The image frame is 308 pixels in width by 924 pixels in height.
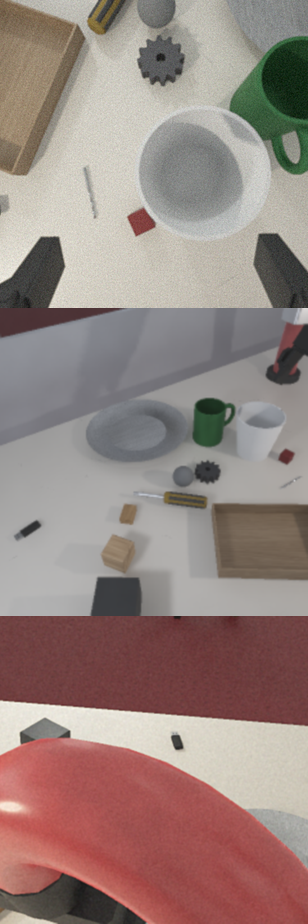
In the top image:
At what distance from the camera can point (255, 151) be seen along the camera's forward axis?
178 mm

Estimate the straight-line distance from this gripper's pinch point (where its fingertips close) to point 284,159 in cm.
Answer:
16.4

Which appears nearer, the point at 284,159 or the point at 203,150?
the point at 284,159

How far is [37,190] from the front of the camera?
269 mm

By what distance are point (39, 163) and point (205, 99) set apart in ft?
0.626

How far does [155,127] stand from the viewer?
0.574 ft

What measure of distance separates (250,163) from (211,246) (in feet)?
0.359

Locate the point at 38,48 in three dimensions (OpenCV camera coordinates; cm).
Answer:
(-12.8, -11.7, 28.1)

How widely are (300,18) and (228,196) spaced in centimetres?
20.8

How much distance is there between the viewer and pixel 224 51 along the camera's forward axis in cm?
27.4

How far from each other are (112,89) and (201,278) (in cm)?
21.6

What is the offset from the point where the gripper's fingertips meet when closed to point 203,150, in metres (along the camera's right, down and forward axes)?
(0.048, -0.050, 0.140)

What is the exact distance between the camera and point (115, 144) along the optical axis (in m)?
0.269

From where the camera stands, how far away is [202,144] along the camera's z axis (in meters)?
0.247

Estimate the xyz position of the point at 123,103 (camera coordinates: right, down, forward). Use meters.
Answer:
(-0.032, -0.054, 0.273)

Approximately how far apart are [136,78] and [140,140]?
2.70 inches

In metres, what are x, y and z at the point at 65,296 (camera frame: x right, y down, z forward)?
(-0.089, 0.144, 0.257)

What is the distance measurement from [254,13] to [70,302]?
1.150ft

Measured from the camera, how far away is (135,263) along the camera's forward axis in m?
0.257

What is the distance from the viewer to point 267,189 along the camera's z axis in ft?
0.550

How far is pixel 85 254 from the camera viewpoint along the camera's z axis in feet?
0.853
